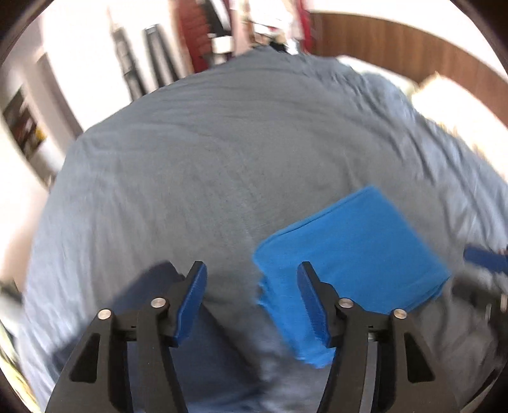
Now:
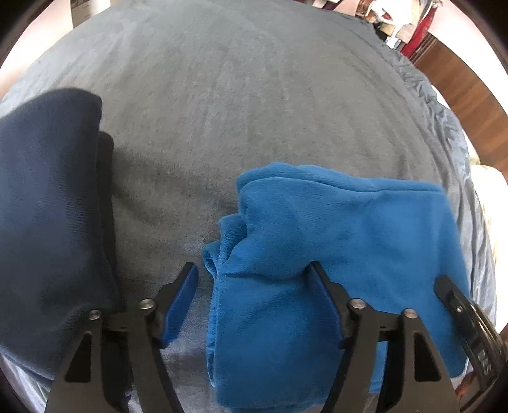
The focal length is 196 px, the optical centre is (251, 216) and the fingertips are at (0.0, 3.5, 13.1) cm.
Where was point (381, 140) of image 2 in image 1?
[325, 167]
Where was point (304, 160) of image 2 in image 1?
[284, 225]
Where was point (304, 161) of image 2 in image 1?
[284, 225]
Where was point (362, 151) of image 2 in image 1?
[316, 189]
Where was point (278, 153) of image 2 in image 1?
[269, 231]
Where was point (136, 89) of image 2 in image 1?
[169, 238]
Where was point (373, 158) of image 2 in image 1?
[326, 187]
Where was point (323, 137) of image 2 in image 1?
[288, 201]
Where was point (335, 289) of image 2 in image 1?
[323, 288]
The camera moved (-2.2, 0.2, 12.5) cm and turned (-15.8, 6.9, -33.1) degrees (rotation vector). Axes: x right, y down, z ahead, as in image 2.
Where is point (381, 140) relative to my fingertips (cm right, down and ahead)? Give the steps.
Same point in image 1: (325, 167)
Lens distortion: too large to triangulate
Depth ~ 20.9 cm
Right of the camera ~ 17.6 cm
Down from the camera ~ -10.3 cm
Offset = (right, down, depth) - fingertips = (17.6, -10.3, 20.9) - (0.0, 3.5, 13.1) = (17.6, -13.8, 7.8) cm
If I closed now, would that point be between the fingertips? no
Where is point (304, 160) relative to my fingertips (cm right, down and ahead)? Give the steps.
Same point in image 1: (284, 225)
Lens distortion: too large to triangulate
Depth ~ 15.8 cm
Right of the camera ~ 4.4 cm
Down from the camera ~ -4.7 cm
Offset = (right, down, depth) - fingertips = (4.4, -4.7, 15.8) - (0.0, 3.5, 13.1) = (4.4, -8.2, 2.7) cm
If I closed now, would that point be between the fingertips? no
